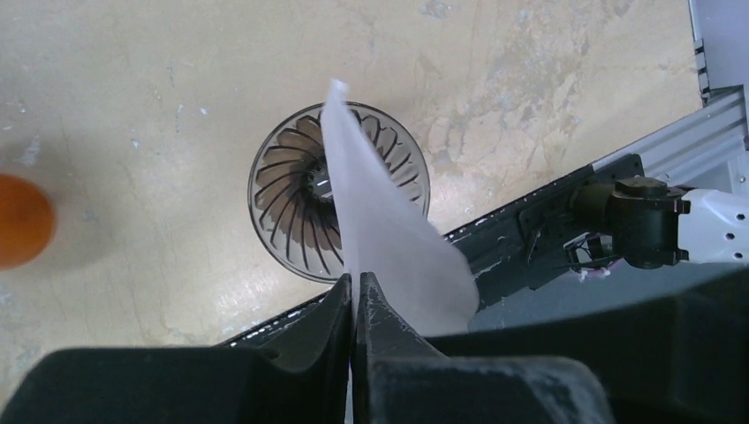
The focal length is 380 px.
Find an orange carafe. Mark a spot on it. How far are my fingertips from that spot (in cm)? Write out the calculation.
Where the fingertips would meet: at (360, 280), depth ≈ 14.8 cm
Orange carafe: at (26, 214), depth ≈ 33.5 cm
Ahead = object depth - fingertip depth = 33.5 - 14.8 = 18.7 cm
Right of the fingertips ≈ -30.7 cm
Down from the fingertips ≈ -2.6 cm
Straight-line distance = √(ahead² + right² + down²) = √(18.7² + (-30.7)² + (-2.6)²) = 36.0 cm
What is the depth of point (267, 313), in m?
0.429
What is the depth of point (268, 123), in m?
0.394
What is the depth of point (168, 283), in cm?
39.7
